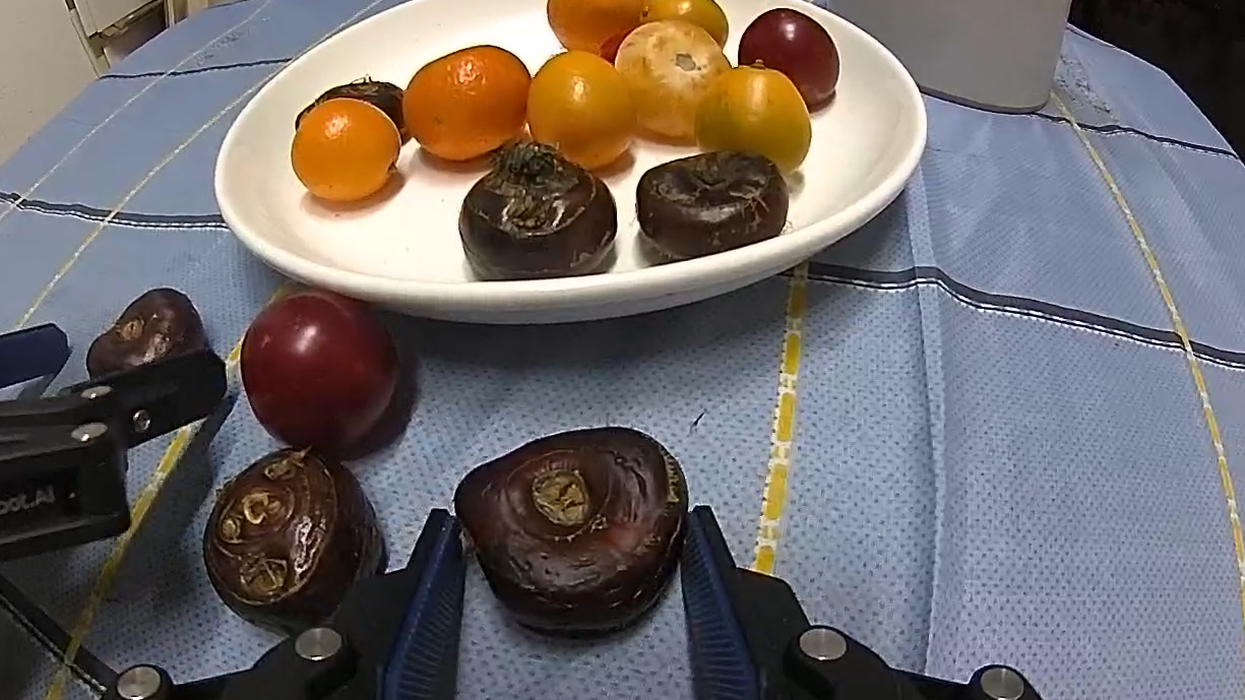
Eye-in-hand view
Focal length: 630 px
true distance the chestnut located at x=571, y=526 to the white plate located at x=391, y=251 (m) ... 0.112
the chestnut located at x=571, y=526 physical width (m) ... 0.042
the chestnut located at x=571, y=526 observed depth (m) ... 0.111
